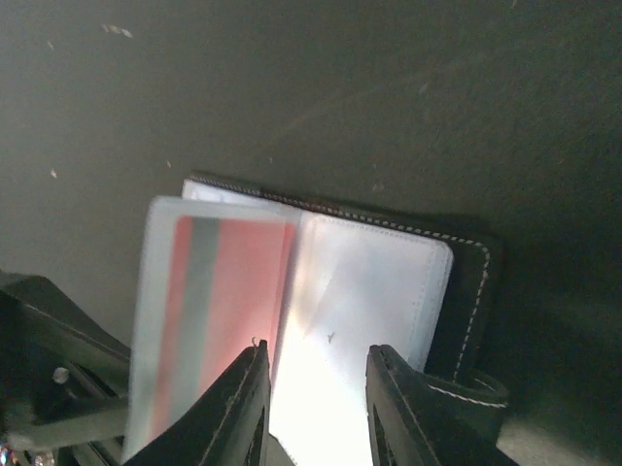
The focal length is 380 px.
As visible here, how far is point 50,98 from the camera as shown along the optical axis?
1.046 feet

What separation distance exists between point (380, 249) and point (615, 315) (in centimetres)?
6.6

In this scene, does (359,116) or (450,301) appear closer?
(450,301)

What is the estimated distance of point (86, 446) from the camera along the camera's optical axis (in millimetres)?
259

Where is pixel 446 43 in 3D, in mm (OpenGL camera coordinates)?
(47, 65, -128)

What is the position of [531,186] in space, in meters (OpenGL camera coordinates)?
(0.066, 0.014, -0.112)

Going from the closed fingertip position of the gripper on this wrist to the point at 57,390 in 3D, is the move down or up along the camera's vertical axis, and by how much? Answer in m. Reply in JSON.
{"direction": "down", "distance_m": 0.031}

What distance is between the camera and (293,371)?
148 millimetres

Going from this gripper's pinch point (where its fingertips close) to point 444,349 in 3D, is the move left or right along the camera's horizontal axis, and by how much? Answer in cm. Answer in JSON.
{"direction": "right", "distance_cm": 4.3}

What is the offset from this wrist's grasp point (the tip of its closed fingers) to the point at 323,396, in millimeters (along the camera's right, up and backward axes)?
(3, -26, -42)

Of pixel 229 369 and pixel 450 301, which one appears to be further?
pixel 450 301

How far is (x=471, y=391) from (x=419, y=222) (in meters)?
0.055

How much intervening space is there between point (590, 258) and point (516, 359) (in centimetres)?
3.6

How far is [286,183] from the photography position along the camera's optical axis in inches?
6.54

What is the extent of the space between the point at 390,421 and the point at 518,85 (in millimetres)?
103

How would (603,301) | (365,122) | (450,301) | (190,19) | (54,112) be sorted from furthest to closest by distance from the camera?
(54,112)
(190,19)
(365,122)
(450,301)
(603,301)

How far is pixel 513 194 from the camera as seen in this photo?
0.114 m

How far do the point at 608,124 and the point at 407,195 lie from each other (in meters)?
0.059

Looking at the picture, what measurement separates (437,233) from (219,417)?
0.301ft

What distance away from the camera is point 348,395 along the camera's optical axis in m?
0.131

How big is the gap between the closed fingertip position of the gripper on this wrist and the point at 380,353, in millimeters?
17

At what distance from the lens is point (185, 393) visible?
123 mm

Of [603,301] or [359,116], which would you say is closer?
[603,301]

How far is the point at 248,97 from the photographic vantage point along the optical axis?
181 mm

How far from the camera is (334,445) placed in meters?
0.135

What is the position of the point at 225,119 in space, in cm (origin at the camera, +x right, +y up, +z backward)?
(-4.1, 5.7, -19.0)

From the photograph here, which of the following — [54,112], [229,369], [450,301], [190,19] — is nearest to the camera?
[229,369]
